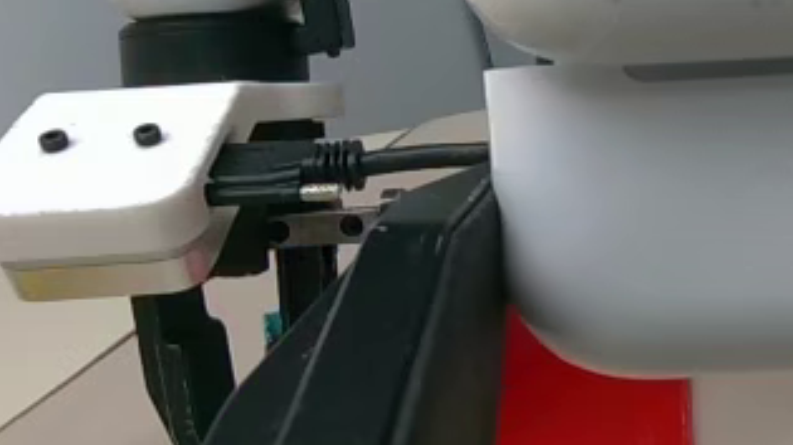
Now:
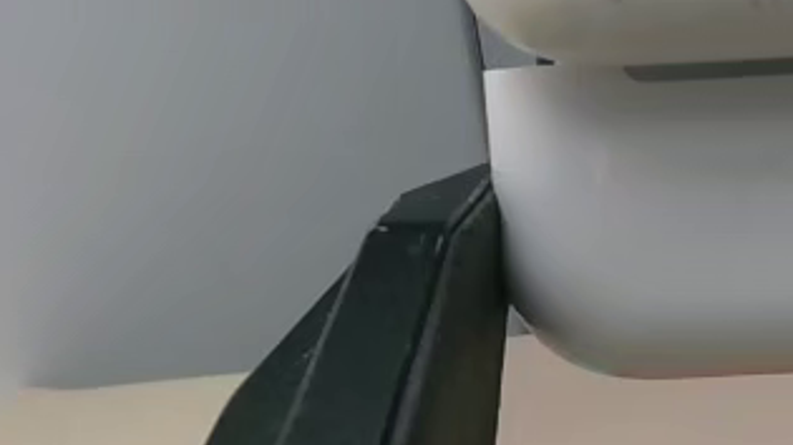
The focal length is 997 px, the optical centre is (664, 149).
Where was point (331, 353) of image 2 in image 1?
on the gripper
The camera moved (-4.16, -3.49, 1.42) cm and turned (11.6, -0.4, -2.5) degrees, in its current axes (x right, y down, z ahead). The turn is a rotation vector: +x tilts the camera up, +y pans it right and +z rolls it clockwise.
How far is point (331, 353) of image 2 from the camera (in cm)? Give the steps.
Match in image 1: it moves with the camera, so can't triangulate
Depth ≈ 6.7 cm
